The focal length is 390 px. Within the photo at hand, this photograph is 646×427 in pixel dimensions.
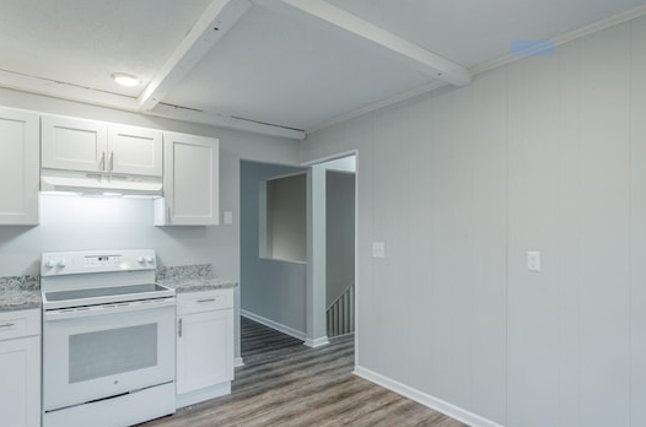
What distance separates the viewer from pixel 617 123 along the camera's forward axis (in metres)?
1.99

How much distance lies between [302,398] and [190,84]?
8.48 ft

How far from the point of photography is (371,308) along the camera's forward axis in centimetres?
347

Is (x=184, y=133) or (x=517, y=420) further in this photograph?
(x=184, y=133)

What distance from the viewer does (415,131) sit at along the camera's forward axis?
308 cm

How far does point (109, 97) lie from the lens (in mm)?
3203

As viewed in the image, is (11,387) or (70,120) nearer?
(11,387)

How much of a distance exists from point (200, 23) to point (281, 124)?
1.97m

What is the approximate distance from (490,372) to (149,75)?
3.13 m

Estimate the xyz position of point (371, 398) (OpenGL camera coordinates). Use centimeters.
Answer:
(40, -150, -306)

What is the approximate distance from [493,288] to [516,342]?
1.18 ft

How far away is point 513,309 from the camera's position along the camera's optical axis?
2385mm

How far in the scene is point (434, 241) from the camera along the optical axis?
2905 millimetres

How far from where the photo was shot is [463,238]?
2694 millimetres

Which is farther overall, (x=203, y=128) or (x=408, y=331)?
(x=203, y=128)

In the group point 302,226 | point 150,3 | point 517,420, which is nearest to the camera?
point 150,3

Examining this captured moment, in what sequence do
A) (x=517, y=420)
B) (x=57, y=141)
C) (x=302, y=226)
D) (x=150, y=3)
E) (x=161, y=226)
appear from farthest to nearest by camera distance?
(x=302, y=226)
(x=161, y=226)
(x=57, y=141)
(x=517, y=420)
(x=150, y=3)

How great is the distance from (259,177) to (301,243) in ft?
4.64

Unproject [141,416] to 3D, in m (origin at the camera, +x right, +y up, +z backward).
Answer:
(-1.28, -1.44, -2.73)

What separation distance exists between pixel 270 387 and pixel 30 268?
2.05 meters

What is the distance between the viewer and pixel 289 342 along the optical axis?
4584 millimetres

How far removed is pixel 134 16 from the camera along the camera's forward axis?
2.08m

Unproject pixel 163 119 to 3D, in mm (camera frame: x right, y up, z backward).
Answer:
(-1399, 824, -3540)
